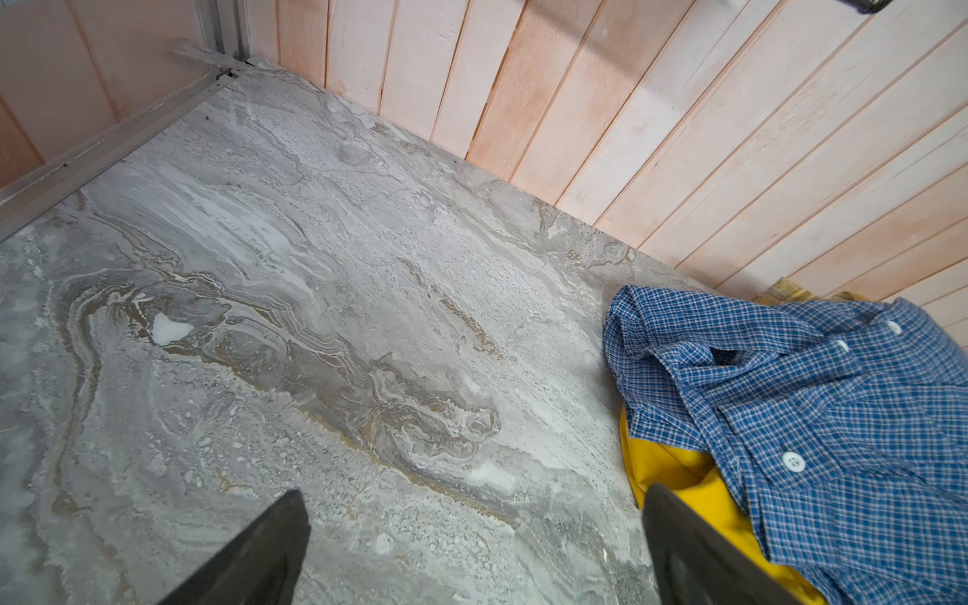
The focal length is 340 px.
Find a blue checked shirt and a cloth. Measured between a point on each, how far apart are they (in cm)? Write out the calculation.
Blue checked shirt: at (818, 394), depth ~ 26.2 cm
Cloth: at (683, 469), depth ~ 25.8 cm
Offset in the image plane ~ 11.9 cm
Depth offset = 26.2 - 25.8 = 0.4 cm
Total distance = sqrt(offset in the image plane**2 + depth offset**2) = sqrt(11.9**2 + 0.4**2) = 11.9 cm
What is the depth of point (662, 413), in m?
0.246
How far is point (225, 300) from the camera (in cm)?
23.1
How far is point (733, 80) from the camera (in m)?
0.347
